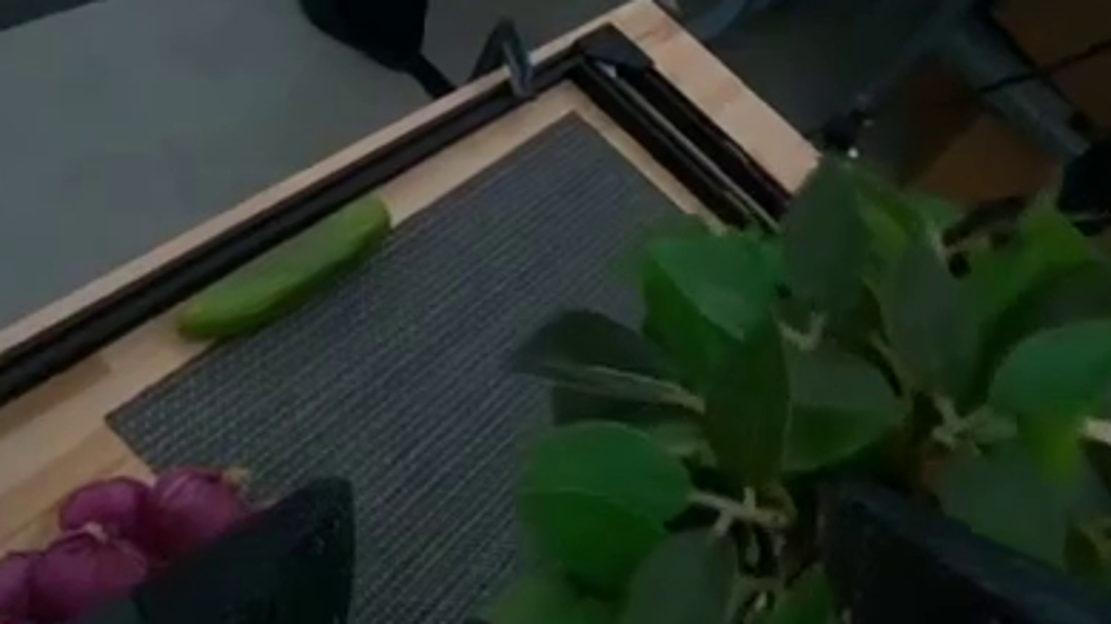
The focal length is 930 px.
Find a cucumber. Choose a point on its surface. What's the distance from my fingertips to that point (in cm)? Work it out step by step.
Where the fingertips would meet: at (607, 531), depth ≈ 11.0 cm
Cucumber: at (289, 272), depth ≈ 59.0 cm
Ahead = object depth - fingertip depth = 59.0 - 11.0 = 48.0 cm
Right of the fingertips ≈ -15.9 cm
Down from the fingertips ≈ -8.2 cm
Distance = sqrt(ahead^2 + right^2 + down^2) = sqrt(48.0^2 + (-15.9)^2 + (-8.2)^2) = 51.2 cm
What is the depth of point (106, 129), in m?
1.675
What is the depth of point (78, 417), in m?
0.517
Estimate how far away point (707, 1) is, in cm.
267.1
